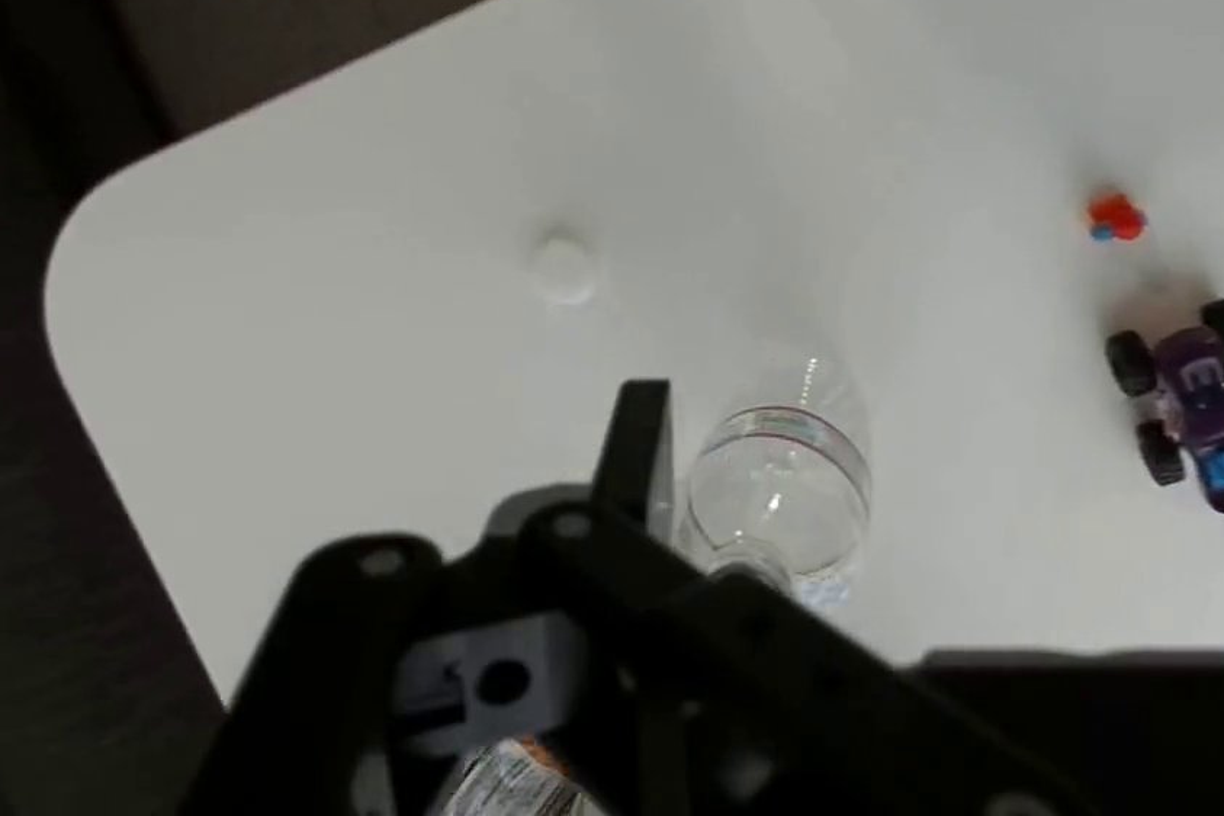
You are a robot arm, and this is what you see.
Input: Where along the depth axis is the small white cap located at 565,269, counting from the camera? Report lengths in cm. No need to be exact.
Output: Around 47 centimeters.
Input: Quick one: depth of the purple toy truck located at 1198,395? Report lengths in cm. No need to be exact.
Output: Around 41 centimeters.
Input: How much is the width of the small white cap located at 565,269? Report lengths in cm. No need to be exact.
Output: Around 3 centimeters.
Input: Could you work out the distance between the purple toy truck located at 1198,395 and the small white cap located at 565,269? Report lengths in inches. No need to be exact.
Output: Around 11 inches.
